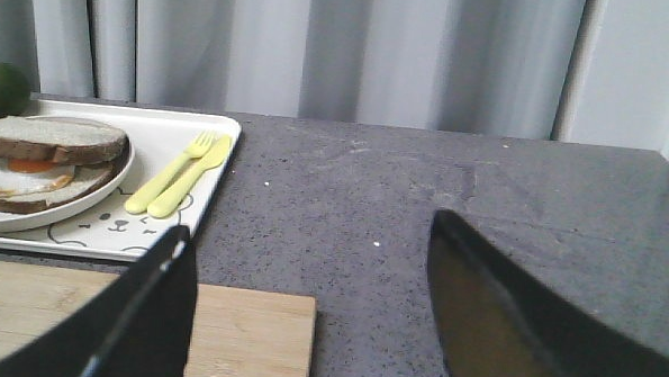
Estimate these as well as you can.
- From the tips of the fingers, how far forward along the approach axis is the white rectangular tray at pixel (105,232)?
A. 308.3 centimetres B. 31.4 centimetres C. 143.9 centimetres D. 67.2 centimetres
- B.
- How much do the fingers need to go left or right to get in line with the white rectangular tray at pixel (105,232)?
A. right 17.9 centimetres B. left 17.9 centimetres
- B.
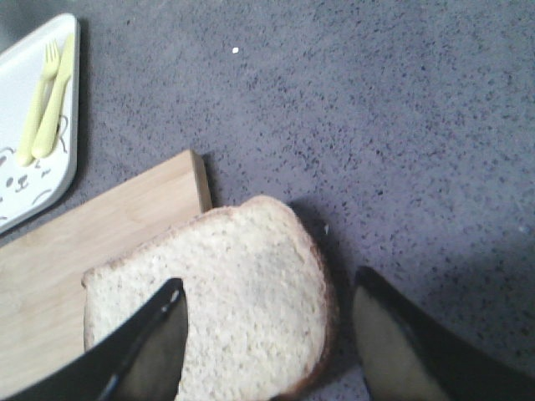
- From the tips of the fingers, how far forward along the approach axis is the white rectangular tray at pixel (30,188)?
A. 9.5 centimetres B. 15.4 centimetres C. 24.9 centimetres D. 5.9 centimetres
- C.
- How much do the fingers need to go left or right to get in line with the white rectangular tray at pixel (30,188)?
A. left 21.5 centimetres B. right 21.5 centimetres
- A.
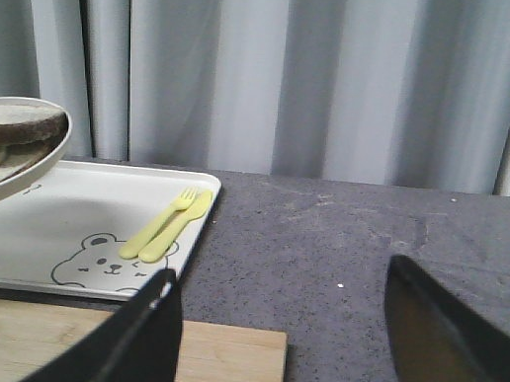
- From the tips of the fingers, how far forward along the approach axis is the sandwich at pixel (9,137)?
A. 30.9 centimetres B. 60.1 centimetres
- A.
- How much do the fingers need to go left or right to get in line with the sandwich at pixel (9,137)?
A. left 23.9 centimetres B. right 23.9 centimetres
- A.
